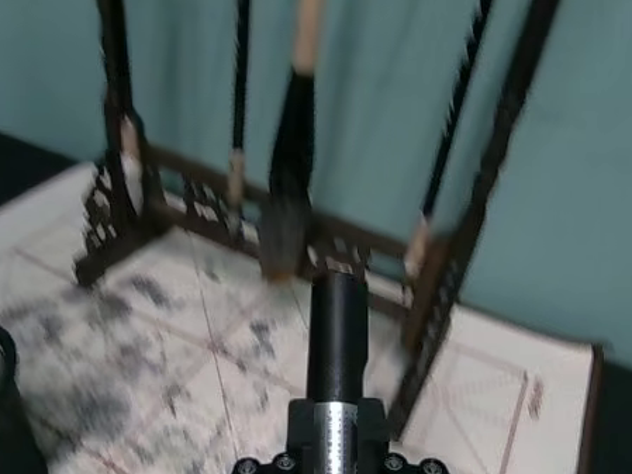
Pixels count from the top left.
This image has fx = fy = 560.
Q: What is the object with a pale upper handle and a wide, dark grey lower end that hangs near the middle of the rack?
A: A large brush
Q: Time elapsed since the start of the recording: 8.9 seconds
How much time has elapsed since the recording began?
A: The elapsed time is 8.9 seconds.
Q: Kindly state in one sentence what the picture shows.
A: The picture shows brushes hanging from a dark carved stand in front of a blue-green backdrop, with a black and silver device in the foreground.
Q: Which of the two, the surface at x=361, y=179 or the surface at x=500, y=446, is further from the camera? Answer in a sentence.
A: Between the surface at x=361, y=179 and the surface at x=500, y=446, the object deeper in the scene is the surface at x=361, y=179.
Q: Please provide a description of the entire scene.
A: A dark, ornately carved rack stands on a pale surface with dark, ink-like markings, and several brushes hang from it. A blue-green backdrop is visible behind the rack. A black and silver device, which appears to be part of the gripper, extends upward from the bottom edge of the view.
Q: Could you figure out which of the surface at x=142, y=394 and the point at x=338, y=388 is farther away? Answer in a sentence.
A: Seen from the camera, of the surface at x=142, y=394 and the point at x=338, y=388 the further one is the surface at x=142, y=394.
